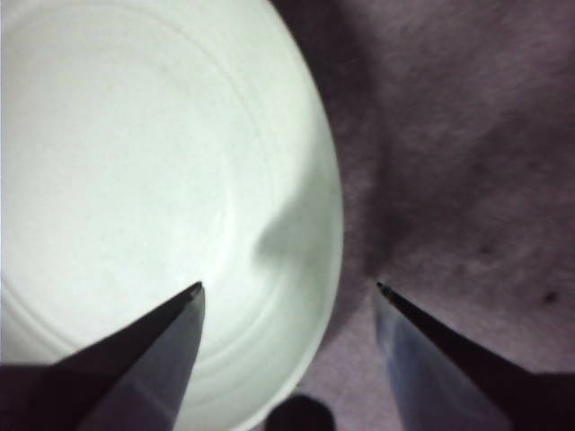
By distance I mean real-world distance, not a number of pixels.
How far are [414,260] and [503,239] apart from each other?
28 mm

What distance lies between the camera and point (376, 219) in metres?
0.14

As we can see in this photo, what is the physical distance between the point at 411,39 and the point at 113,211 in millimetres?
127

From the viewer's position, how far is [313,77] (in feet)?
0.43

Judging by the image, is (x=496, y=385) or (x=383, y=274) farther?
(x=383, y=274)

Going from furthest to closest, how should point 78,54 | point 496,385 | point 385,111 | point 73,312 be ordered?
point 73,312 → point 78,54 → point 385,111 → point 496,385

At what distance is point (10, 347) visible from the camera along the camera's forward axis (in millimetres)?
204

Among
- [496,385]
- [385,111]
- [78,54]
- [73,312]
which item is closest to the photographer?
[496,385]

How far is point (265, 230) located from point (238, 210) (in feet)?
0.04

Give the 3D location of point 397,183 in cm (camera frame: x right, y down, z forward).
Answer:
(3.4, -1.0, 13.2)

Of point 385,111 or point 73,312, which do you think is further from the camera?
point 73,312

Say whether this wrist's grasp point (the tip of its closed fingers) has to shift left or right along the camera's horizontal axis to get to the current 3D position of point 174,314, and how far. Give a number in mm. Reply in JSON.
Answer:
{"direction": "left", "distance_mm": 32}

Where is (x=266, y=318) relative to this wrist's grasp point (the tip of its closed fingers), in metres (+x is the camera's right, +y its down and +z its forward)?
(-0.012, 0.011, 0.033)

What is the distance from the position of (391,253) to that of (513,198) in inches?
1.61

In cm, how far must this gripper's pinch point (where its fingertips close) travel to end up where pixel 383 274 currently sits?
3.6

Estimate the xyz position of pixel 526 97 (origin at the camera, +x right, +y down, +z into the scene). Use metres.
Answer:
(0.066, -0.034, 0.117)

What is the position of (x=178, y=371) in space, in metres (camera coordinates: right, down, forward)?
(-0.032, 0.043, 0.111)

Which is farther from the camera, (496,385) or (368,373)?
(368,373)

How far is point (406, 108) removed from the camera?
0.414ft

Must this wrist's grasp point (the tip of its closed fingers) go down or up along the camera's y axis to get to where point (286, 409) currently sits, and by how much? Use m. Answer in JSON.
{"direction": "down", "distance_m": 0.050}

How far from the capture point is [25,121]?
0.545 ft

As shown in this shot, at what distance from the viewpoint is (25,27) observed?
155 millimetres

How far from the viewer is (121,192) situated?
0.531 feet

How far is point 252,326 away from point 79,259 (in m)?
0.08

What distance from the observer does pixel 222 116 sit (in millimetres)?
143

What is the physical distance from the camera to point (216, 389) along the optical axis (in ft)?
0.54

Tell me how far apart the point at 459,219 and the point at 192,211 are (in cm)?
9.5
